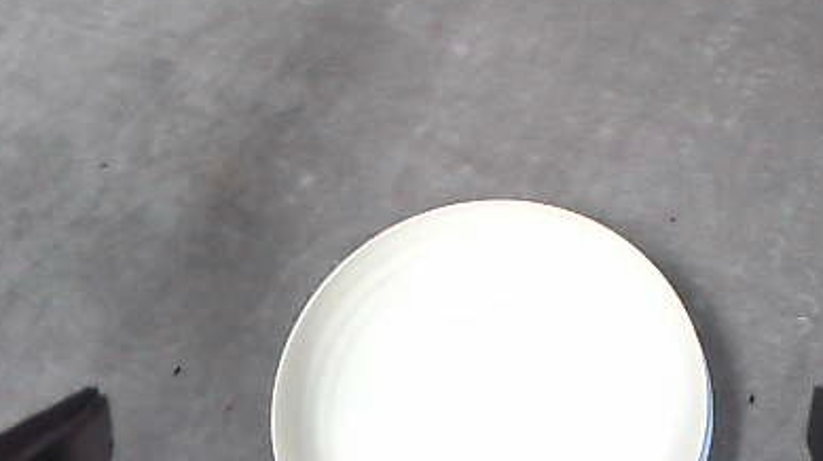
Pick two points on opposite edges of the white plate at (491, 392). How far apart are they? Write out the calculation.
Physical size ≈ 20.4 cm
Edges: (271, 415), (709, 415)
Size in the image = 709 - 271 = 438 px
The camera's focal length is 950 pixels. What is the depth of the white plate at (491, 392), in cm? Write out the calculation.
Depth = focal length × physical size / size in the image = 950 × 20.4 / 438 = 44.2 cm
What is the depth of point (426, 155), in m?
0.571
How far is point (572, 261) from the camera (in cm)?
48.6
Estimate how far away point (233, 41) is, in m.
0.674
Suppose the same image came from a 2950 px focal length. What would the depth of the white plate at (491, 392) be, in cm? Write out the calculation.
Depth = focal length × physical size / size in the image = 2950 × 20.4 / 438 = 137.4 cm
